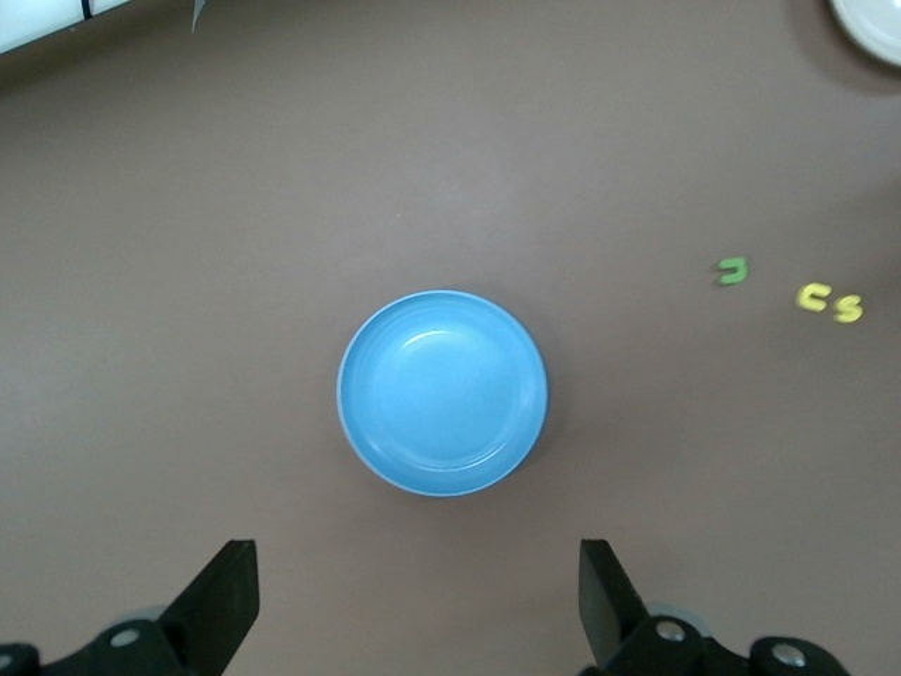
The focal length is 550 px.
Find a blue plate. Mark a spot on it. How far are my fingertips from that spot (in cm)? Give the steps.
Where the fingertips would meet: pixel (420, 550), depth: about 16.4 cm
Blue plate: pixel (442, 383), depth: about 53.3 cm
Ahead = object depth - fingertip depth = 53.3 - 16.4 = 36.9 cm
Right of the fingertips: about -0.1 cm
Down from the fingertips: about -2.4 cm
Total distance = sqrt(ahead^2 + right^2 + down^2) = sqrt(36.9^2 + (-0.1)^2 + (-2.4)^2) = 37.0 cm
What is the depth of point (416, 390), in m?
0.535
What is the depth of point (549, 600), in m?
0.558
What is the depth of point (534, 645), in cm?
56.3
